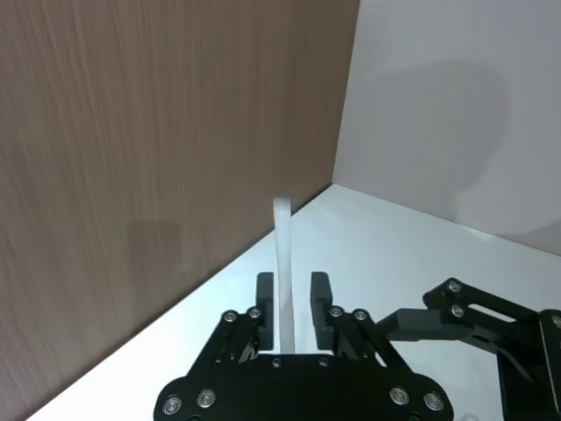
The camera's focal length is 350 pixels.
distance camera to pixel (97, 64): 241 mm
distance between pixel (111, 24) and pixel (404, 384): 279 mm
distance pixel (103, 181) to pixel (61, 275): 82 mm
pixel (140, 373) observed depth: 331 mm
